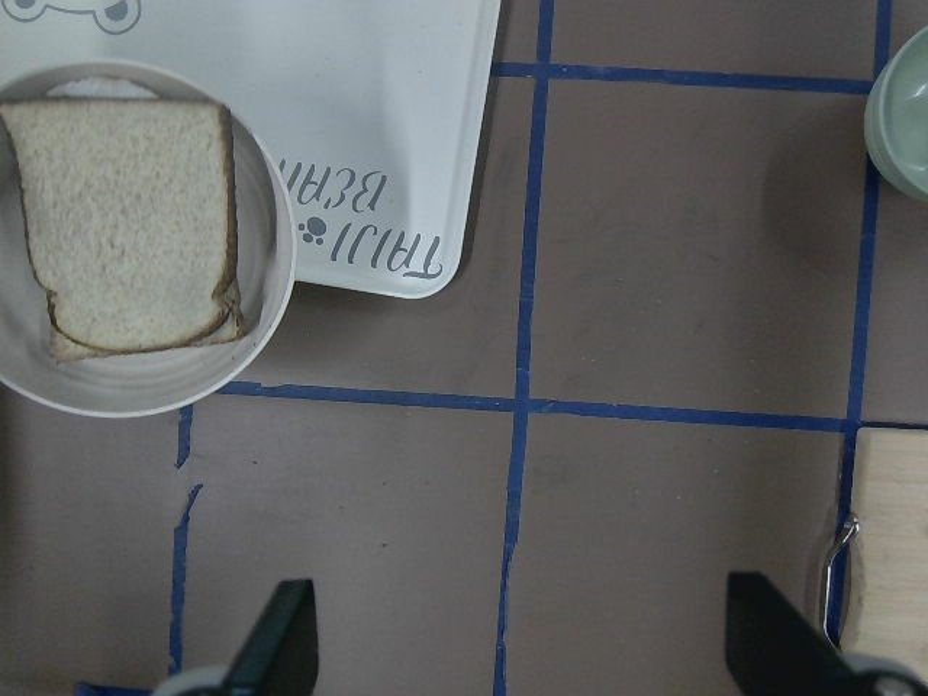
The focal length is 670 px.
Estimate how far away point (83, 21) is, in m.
0.482
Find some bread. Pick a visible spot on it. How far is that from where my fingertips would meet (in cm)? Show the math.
Where the fingertips would meet: at (516, 590), depth ≈ 16.0 cm
Bread: at (126, 180), depth ≈ 37.1 cm
Forward = object depth - fingertip depth = 37.1 - 16.0 = 21.1 cm
Right of the fingertips ≈ -19.9 cm
Down from the fingertips ≈ -15.0 cm
Distance = sqrt(forward^2 + right^2 + down^2) = sqrt(21.1^2 + (-19.9)^2 + (-15.0)^2) = 32.7 cm
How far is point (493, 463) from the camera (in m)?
0.490
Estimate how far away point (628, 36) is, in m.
0.473
